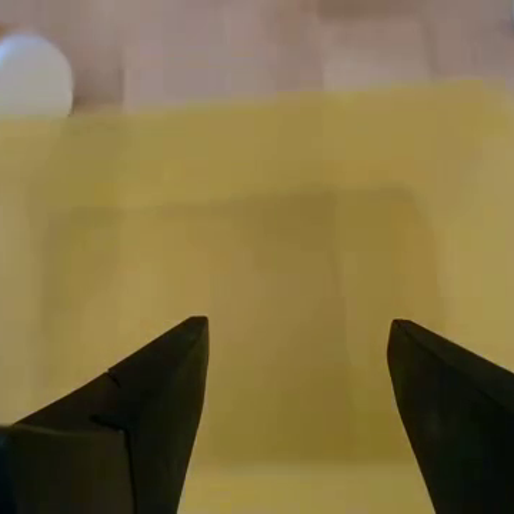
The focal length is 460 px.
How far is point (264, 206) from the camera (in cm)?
20.0
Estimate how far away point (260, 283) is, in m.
0.194
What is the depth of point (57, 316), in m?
0.196
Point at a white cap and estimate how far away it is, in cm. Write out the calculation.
Position in the image: (23, 76)
Opposite edges: (19, 33), (22, 114)
Size in pixels = √((22 − 19)² + (114 − 33)²) = 81 px
Physical size ≈ 3.1 cm
Depth = focal length × physical size / size in pixels = 460 × 3.1 / 81 = 17.6 cm
